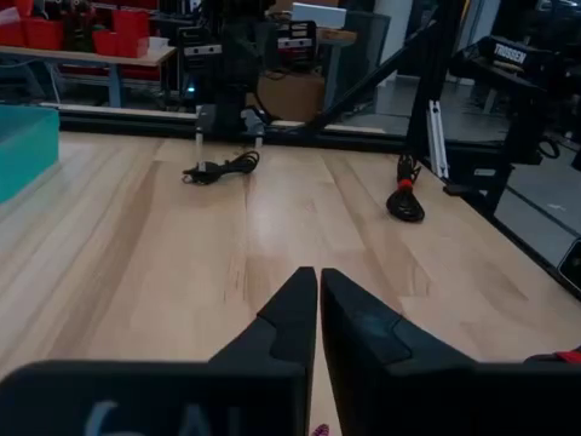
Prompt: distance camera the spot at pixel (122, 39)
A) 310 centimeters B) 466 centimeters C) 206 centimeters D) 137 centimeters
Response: C

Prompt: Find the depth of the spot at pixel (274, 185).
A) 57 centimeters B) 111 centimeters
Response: A

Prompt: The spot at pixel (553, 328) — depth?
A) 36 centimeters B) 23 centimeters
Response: A

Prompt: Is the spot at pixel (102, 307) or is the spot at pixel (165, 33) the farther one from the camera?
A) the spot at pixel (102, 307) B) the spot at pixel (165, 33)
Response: B

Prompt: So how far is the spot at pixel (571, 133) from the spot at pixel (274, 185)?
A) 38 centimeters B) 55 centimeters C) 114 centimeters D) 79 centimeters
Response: B

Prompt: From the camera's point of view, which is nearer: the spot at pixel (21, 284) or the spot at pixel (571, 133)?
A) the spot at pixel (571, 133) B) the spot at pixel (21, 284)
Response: B

